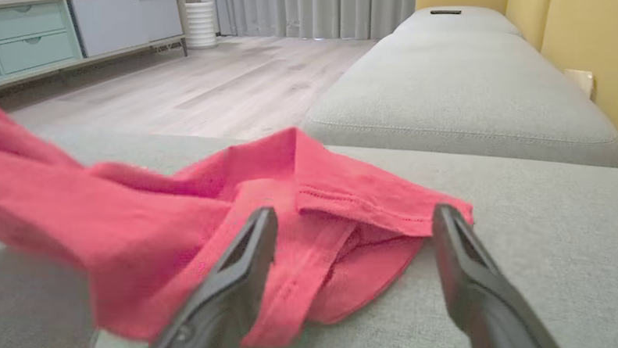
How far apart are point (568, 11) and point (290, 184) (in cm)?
123.2

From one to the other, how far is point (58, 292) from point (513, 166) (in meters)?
0.406

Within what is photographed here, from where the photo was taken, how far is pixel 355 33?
3.741 metres

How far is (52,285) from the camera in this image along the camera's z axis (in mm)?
266

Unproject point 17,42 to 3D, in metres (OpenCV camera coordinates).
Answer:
(-1.403, -0.633, 1.981)

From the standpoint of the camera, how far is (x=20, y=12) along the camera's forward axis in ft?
6.464

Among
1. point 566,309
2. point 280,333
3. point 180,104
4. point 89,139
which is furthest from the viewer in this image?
point 180,104

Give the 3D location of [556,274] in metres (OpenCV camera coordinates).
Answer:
(0.158, 0.065, 0.228)

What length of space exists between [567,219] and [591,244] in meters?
0.032

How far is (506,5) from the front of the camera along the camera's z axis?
7.718 ft

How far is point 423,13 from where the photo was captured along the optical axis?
202.8cm

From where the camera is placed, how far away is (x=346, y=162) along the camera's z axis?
0.260m

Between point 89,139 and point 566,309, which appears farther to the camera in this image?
point 89,139

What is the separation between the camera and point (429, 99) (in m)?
0.664

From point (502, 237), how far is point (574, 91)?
63.4 centimetres

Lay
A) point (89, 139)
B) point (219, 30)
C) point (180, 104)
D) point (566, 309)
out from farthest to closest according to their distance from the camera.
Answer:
point (219, 30)
point (180, 104)
point (89, 139)
point (566, 309)

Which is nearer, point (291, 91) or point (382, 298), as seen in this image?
point (382, 298)

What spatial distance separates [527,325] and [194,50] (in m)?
3.650

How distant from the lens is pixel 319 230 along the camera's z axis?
233 millimetres

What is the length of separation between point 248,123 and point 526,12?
51.63 inches

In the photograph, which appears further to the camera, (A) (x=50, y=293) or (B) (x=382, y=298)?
(A) (x=50, y=293)

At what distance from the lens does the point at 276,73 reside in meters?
2.497

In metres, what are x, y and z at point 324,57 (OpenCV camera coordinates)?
(0.121, -0.876, 2.931)
